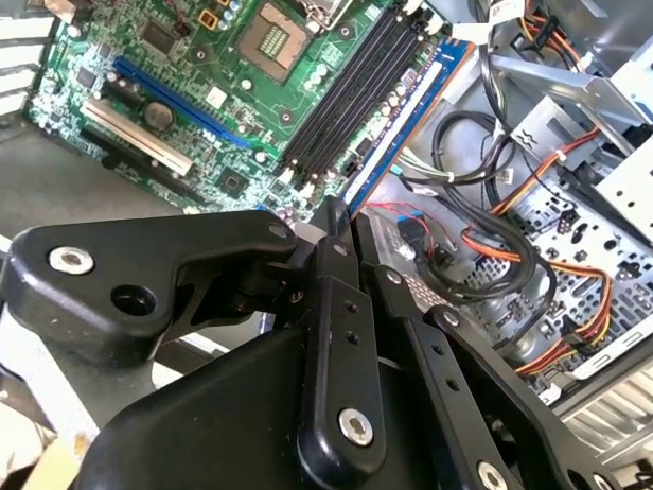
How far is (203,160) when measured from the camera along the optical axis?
343 millimetres

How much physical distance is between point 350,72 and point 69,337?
0.289m

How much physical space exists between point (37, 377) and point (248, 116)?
0.287m

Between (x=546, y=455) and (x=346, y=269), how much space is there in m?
0.060

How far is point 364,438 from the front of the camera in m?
0.064

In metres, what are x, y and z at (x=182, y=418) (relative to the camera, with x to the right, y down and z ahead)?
(-0.020, 0.025, 0.059)

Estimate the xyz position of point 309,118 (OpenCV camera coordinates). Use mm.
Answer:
(-14, -98, 325)

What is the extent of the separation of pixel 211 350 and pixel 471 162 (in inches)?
10.33

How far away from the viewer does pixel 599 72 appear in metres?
0.326

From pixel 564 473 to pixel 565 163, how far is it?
0.293 m

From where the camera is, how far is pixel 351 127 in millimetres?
331

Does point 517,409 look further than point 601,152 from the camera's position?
No

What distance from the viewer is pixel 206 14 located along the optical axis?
0.949ft

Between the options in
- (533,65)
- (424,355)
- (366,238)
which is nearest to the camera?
(424,355)

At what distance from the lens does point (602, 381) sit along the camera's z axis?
0.268 m

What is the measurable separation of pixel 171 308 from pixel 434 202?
0.336m

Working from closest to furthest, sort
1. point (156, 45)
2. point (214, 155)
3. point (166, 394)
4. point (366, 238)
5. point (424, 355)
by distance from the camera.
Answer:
point (166, 394), point (424, 355), point (366, 238), point (156, 45), point (214, 155)

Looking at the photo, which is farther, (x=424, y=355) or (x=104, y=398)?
(x=424, y=355)

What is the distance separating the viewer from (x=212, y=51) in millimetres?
305

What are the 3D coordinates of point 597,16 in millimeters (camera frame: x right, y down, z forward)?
(167, -141, 258)

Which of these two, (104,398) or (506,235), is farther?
(506,235)

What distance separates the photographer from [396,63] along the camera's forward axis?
12.17 inches

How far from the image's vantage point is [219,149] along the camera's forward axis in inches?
13.39
